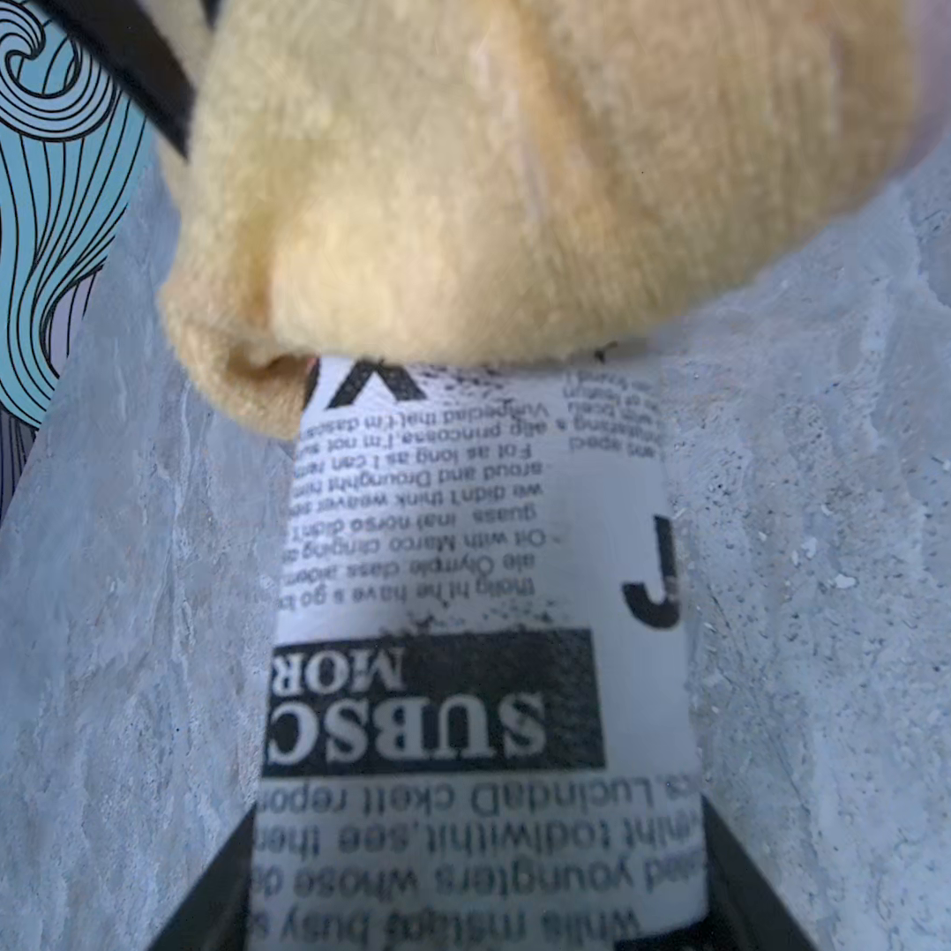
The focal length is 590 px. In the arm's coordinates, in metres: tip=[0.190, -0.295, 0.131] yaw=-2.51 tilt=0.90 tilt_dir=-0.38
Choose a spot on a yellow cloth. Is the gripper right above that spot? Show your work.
Yellow cloth: at (514, 142)
Going straight down, the gripper lands at: (479, 818)
Gap right in the picture ≈ 0.035 m
Gap up in the picture ≈ 0.068 m
Picture right, in the arm's axes = (cos(yaw), sin(yaw)) = (cos(-2.51), sin(-2.51)) = (-0.807, -0.590)
Picture up, in the arm's axes = (-sin(yaw), cos(yaw)) = (0.590, -0.807)
Move = gap right * picture right + gap up * picture up = 0.035 * (-0.807, -0.590) + 0.068 * (0.590, -0.807) = (0.012, -0.076) m
Goal = tip + move = (0.190, -0.295) + (0.012, -0.076) = (0.202, -0.371) m
Length of the move = sqrt(0.012^2 + (-0.076)^2) = 0.077 m
Lined up (within 0.02 m)? 0.077 >= 0.02, so no
